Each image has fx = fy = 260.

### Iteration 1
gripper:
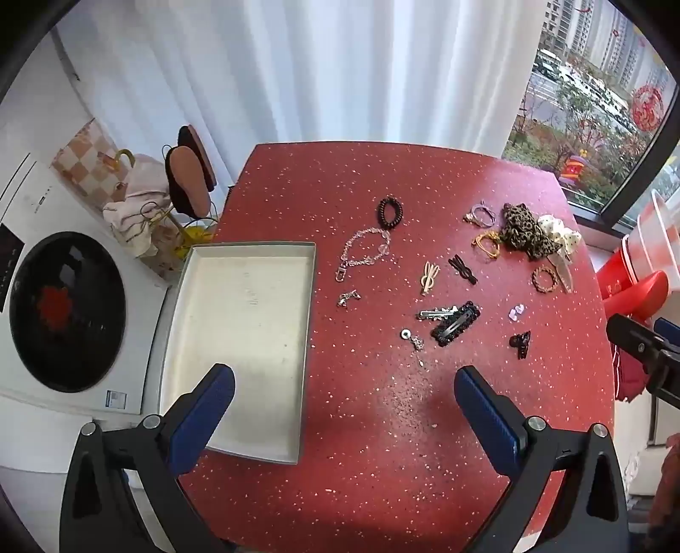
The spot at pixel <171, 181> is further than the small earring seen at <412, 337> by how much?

192 mm

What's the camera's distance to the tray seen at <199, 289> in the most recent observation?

375 mm

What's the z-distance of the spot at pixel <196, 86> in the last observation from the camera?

425 mm


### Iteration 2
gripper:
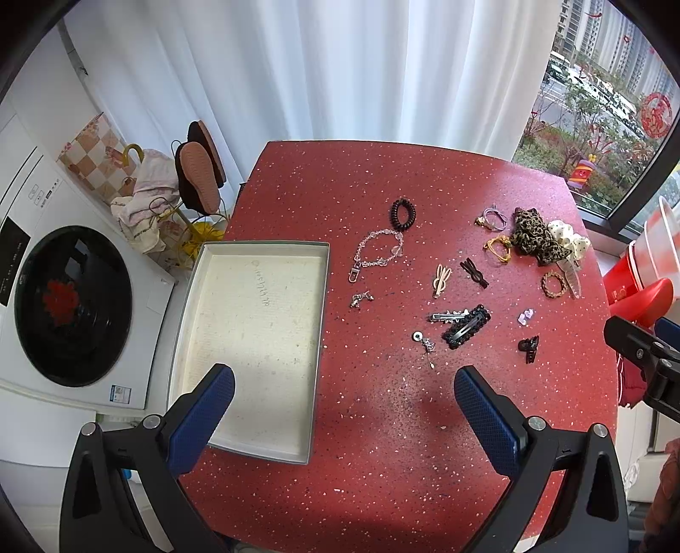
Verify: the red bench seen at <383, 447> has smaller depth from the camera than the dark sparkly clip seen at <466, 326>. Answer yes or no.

yes

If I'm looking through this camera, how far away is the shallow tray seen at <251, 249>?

384 mm

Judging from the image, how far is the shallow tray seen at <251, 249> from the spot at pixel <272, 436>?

271 mm


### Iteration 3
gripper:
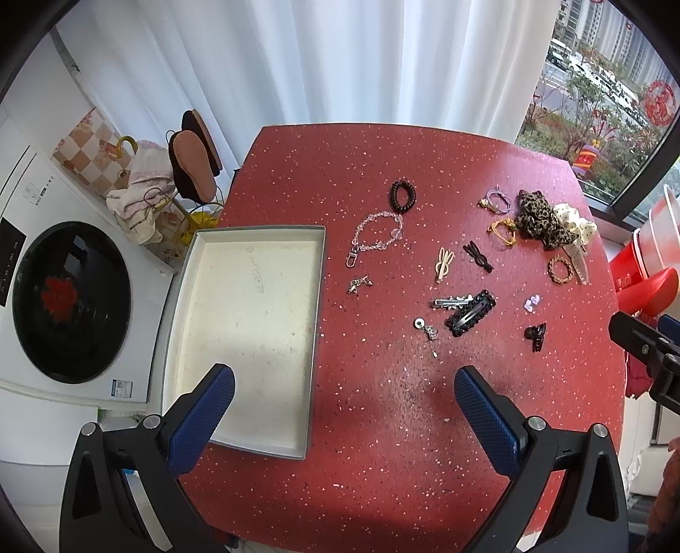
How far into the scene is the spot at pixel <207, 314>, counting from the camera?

341 mm


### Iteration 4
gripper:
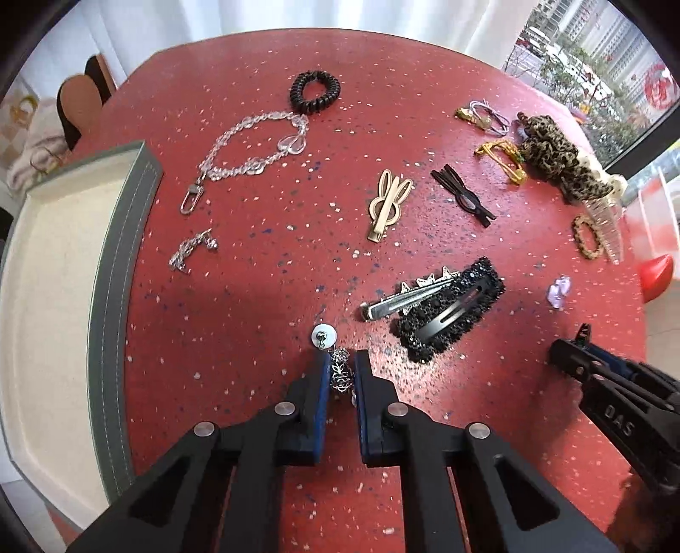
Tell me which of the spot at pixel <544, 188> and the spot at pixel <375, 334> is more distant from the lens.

the spot at pixel <544, 188>

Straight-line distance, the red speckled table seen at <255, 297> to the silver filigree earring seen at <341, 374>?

60 mm

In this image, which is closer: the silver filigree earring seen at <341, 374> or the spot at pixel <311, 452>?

the spot at pixel <311, 452>

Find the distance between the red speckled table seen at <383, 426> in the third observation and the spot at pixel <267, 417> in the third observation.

140 mm

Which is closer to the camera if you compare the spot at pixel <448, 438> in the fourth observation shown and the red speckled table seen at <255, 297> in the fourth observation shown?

the spot at pixel <448, 438> in the fourth observation shown

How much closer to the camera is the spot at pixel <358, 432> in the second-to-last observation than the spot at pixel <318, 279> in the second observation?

94 mm

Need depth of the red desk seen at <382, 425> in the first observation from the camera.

291 mm

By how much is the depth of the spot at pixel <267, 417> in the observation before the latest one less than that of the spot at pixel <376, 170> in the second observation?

175 mm

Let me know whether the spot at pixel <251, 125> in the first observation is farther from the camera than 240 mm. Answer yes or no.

yes

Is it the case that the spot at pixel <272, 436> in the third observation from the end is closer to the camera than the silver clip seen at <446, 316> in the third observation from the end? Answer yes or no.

yes

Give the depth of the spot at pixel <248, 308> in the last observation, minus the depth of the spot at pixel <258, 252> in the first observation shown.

-250 mm

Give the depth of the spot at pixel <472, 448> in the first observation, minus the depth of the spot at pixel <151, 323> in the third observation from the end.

-582 mm

